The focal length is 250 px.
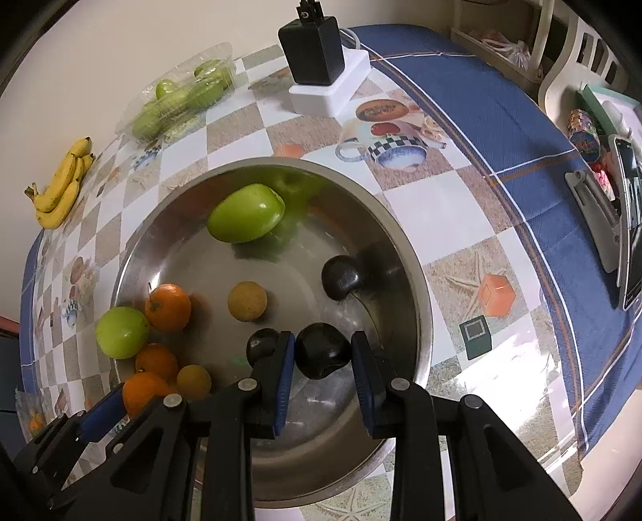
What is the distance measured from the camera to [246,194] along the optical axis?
0.148 meters

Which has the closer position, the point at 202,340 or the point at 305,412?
the point at 305,412

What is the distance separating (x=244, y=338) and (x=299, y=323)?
40 mm

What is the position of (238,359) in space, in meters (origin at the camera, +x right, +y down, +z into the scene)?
(-0.056, 0.057, 0.155)

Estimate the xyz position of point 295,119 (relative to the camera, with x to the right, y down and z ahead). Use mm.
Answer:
(-25, -155, 207)

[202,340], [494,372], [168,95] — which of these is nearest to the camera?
[494,372]

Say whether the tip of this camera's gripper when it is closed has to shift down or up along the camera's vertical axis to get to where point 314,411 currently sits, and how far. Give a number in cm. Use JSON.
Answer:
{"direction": "down", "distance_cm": 4.9}

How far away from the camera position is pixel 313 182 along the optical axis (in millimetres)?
149

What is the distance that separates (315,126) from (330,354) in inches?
7.77

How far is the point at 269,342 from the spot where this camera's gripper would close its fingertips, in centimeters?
3.0

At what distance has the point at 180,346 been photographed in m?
0.164

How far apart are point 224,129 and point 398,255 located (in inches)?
9.18

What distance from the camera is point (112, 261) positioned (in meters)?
0.206

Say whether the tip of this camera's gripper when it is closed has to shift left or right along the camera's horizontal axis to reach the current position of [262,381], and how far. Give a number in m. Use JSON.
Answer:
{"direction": "left", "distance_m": 0.022}

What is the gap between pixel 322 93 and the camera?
175mm

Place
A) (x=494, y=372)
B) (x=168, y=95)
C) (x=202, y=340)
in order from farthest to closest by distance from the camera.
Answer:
1. (x=168, y=95)
2. (x=202, y=340)
3. (x=494, y=372)

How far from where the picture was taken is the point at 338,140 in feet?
0.620

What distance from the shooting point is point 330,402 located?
13.8cm

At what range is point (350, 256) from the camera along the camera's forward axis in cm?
15.8

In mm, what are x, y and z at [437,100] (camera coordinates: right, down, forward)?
(123, -183, 188)

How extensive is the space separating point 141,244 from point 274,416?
180 millimetres

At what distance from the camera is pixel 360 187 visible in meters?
0.136

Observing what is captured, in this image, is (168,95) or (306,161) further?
(168,95)

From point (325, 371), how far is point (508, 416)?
0.443ft

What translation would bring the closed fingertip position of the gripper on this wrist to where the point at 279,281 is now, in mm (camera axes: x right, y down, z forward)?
(-28, -33, 35)

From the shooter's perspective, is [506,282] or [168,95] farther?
[168,95]

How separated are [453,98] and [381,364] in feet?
0.901
